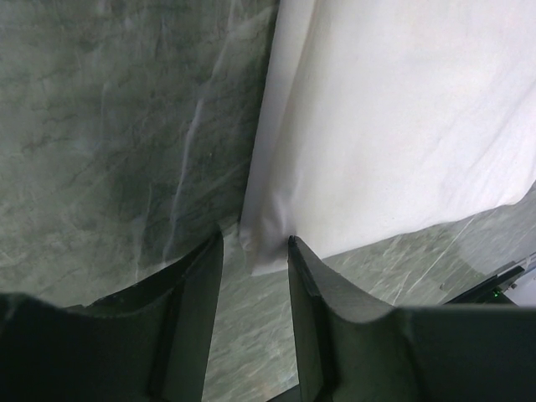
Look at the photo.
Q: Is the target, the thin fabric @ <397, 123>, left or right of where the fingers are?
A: Right, no doubt.
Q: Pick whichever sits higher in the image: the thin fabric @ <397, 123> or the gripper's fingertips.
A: In the image, the thin fabric @ <397, 123> appears higher than the gripper's fingertips.
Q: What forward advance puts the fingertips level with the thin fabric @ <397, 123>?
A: 4.1 centimetres along the approach axis.
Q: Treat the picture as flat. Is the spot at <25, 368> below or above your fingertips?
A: In the picture, the spot at <25, 368> is below the fingertips.
